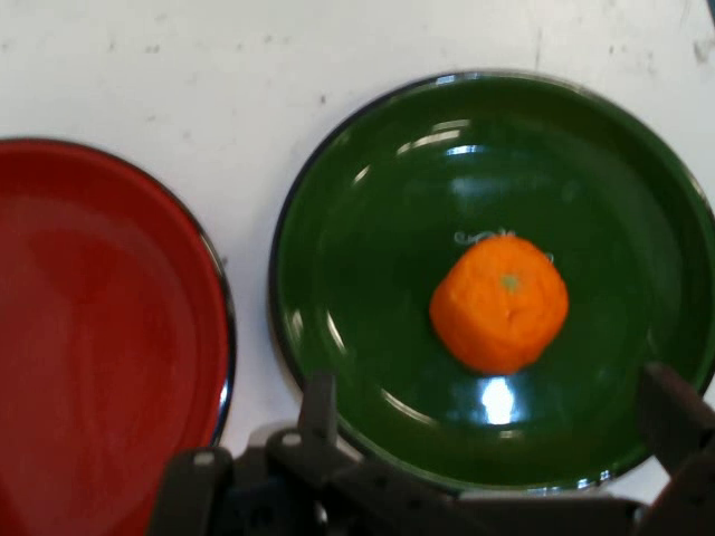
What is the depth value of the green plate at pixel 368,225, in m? 0.376 meters.
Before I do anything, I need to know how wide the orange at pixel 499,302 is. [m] 0.057 meters.
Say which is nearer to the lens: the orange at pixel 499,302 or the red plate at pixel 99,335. The orange.
